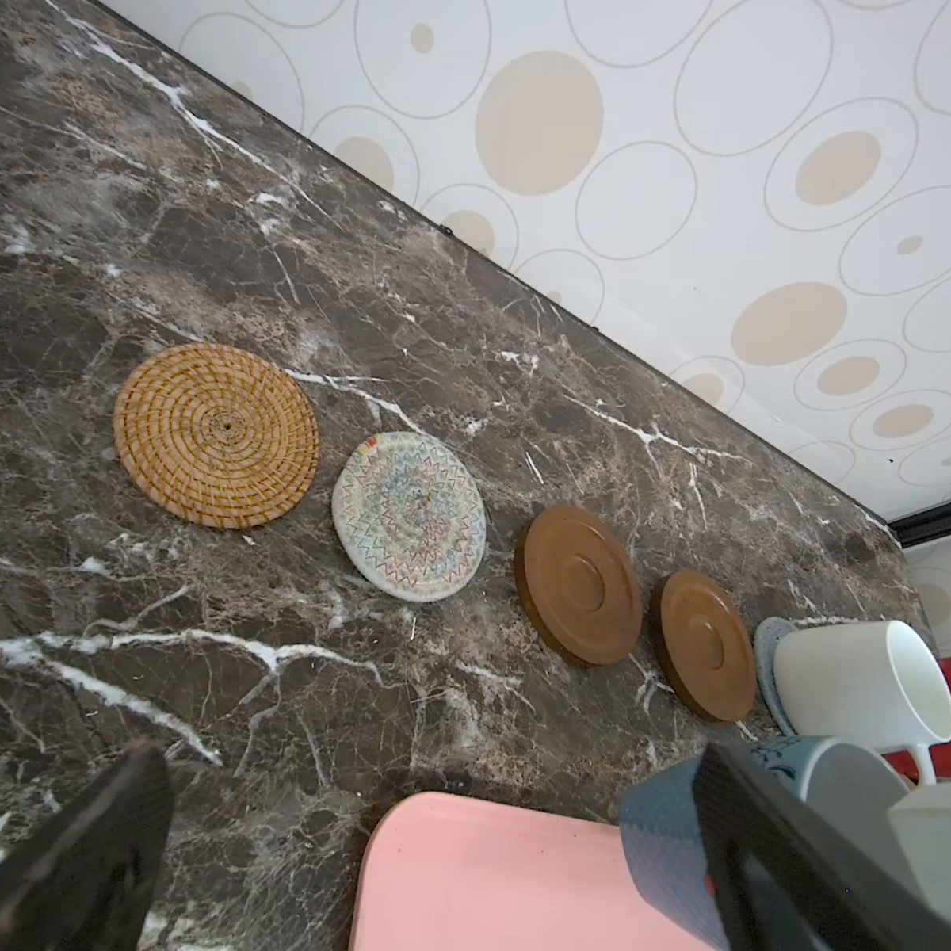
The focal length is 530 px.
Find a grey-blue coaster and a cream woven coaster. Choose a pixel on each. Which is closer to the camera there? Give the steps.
Grey-blue coaster: pixel (765, 659), depth ≈ 46.1 cm
Cream woven coaster: pixel (409, 516), depth ≈ 33.1 cm
Comparison: 33.1 < 46.1
Closer: cream woven coaster
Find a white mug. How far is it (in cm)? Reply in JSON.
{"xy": [857, 685], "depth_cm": 39.6}
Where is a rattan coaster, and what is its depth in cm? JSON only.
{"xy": [215, 434], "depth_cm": 29.0}
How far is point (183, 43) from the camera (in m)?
0.42
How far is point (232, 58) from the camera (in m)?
0.43
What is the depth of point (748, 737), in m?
0.42
